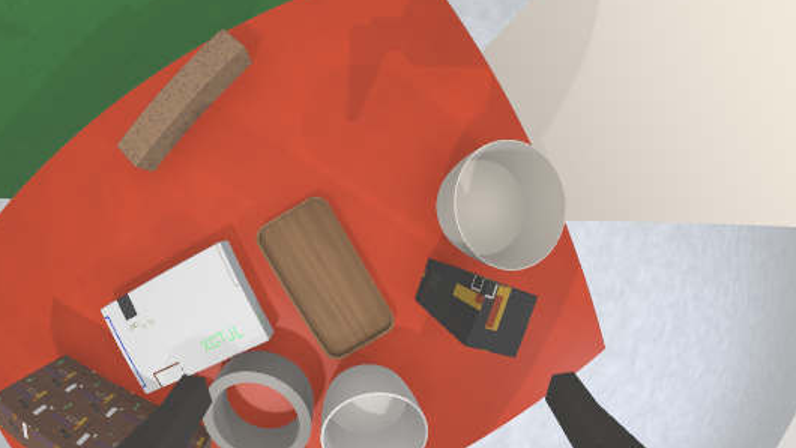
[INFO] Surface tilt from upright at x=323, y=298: 90°
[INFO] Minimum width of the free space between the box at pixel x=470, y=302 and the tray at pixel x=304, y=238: 2.4 cm
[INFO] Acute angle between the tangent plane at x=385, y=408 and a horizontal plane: 0°
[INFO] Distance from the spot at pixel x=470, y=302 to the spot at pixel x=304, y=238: 15.7 cm
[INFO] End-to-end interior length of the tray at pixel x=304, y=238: 13.0 cm
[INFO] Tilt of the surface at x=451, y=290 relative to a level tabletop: 90°
